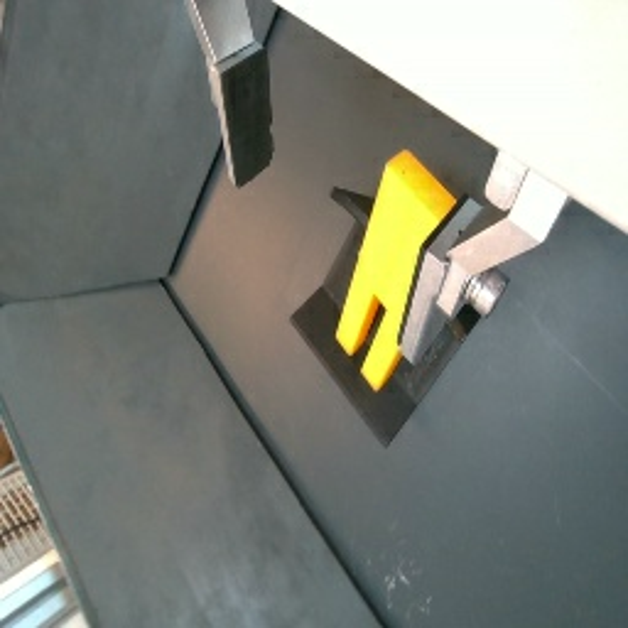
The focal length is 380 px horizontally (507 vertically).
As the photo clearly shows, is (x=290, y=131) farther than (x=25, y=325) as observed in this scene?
No

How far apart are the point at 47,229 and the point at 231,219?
0.22 meters

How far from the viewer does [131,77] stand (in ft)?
1.24

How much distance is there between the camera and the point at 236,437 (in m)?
0.42

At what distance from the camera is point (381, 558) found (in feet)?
1.20

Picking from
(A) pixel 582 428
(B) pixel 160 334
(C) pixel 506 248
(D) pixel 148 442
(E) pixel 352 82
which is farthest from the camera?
(B) pixel 160 334

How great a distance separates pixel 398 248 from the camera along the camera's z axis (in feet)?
0.79

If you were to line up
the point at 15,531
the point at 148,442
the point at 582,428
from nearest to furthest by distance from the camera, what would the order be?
the point at 582,428 < the point at 148,442 < the point at 15,531

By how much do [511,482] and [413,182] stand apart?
0.676ft

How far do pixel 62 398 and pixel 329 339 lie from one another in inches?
12.40

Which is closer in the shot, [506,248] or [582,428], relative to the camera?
[506,248]

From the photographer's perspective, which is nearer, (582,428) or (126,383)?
(582,428)

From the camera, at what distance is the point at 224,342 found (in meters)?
0.45

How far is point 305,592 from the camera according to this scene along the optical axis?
0.37 m

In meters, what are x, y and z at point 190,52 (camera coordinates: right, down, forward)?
(-0.115, -0.193, 0.373)

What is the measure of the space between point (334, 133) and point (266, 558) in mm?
316

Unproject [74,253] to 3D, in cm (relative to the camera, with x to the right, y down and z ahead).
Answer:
(-27.7, -5.4, 45.3)

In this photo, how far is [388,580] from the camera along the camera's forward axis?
0.36 metres

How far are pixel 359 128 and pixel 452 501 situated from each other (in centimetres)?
25.8

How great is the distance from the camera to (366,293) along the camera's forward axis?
0.28 metres

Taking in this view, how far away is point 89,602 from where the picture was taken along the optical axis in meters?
0.37

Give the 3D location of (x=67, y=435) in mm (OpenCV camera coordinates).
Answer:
(-263, 100, 417)

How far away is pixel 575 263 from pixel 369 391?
168 millimetres
